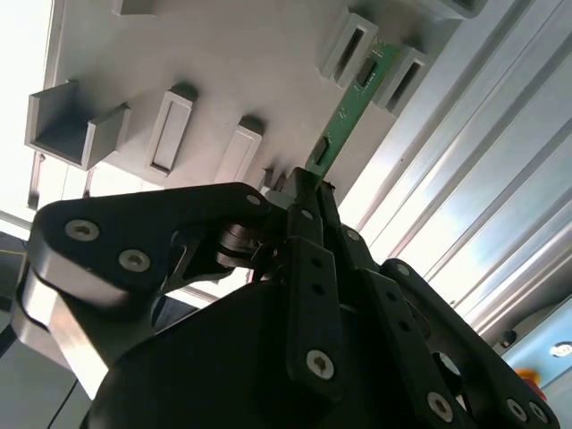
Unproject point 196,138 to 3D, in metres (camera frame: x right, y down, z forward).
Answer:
(-0.060, -0.050, 0.239)

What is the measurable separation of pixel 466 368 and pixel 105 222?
10.1 centimetres

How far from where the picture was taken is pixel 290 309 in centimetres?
7.5

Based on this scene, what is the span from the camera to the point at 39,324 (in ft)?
0.265

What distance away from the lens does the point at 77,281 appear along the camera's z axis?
69 millimetres

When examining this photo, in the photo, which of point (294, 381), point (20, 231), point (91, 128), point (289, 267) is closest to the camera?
point (294, 381)

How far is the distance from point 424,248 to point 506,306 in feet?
0.341

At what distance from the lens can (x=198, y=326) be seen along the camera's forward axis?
0.070 m

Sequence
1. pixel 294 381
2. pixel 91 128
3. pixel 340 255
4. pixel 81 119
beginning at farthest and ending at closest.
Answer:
1. pixel 81 119
2. pixel 91 128
3. pixel 340 255
4. pixel 294 381

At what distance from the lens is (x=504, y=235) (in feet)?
0.898

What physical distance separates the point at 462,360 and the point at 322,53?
0.582 feet

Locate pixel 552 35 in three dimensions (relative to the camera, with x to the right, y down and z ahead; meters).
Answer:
(0.156, -0.102, 0.203)

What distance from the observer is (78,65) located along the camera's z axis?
0.723ft

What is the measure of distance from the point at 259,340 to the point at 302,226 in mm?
48

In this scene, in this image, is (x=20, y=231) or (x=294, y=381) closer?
(x=294, y=381)

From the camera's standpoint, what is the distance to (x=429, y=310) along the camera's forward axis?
0.110 m

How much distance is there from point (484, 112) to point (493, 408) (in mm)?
199

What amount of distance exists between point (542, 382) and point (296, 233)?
1.046 ft

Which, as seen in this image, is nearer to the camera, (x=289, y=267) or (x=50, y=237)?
(x=50, y=237)

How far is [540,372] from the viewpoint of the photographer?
292 mm

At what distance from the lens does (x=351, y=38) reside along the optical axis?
18.7cm

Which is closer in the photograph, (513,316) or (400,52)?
(400,52)

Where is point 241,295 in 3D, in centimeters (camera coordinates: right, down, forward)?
(-1.0, 2.0, 8.3)
